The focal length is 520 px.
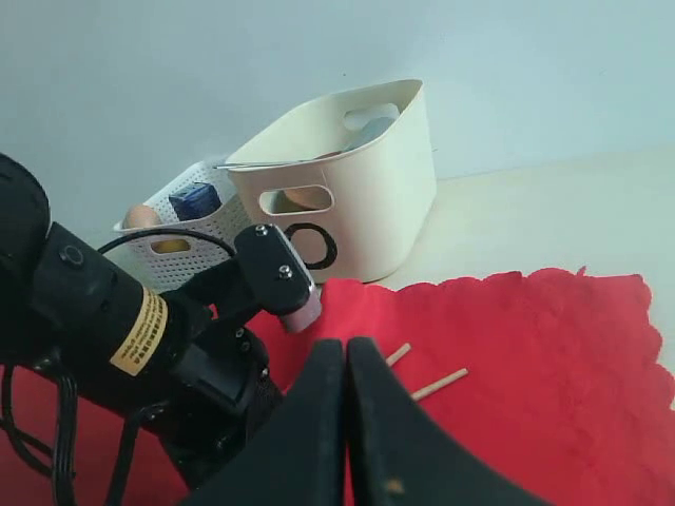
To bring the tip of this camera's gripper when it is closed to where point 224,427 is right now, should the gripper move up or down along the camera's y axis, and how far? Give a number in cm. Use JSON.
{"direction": "down", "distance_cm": 6.0}

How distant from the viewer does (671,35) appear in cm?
54.6

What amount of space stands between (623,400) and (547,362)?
0.173 feet

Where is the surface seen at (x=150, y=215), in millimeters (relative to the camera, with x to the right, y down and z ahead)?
(-225, -22, 631)

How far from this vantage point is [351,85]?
0.66 m

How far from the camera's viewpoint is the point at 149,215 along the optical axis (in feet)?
2.07

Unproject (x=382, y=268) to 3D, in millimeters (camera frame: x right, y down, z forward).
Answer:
(47, 35, 529)

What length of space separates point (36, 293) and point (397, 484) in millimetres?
190

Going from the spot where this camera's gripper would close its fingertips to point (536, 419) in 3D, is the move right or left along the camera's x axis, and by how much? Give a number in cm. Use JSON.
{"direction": "right", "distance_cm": 12.4}

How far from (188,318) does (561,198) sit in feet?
1.52

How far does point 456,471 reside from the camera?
67mm

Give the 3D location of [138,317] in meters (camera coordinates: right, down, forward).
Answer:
(-0.088, 0.038, 0.233)

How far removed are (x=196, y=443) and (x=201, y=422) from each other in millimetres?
13

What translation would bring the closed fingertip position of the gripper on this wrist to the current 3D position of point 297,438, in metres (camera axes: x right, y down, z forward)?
(-0.007, -0.004, -0.043)

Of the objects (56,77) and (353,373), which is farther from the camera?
(56,77)

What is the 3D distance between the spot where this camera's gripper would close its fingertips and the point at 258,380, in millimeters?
156

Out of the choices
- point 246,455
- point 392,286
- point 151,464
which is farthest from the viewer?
point 392,286

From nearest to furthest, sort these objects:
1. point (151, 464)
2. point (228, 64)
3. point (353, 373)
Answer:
point (353, 373)
point (151, 464)
point (228, 64)

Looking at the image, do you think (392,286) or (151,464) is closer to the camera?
(151,464)

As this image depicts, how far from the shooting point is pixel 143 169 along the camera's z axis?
2.673 feet

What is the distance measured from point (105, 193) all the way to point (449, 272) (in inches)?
24.08

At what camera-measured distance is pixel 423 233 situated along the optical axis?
0.59 metres

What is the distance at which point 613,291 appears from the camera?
41.0 cm

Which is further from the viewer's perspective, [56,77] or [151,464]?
[56,77]

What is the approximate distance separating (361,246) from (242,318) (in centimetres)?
26.7

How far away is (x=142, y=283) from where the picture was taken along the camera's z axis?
682 mm

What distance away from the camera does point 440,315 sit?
0.44 m
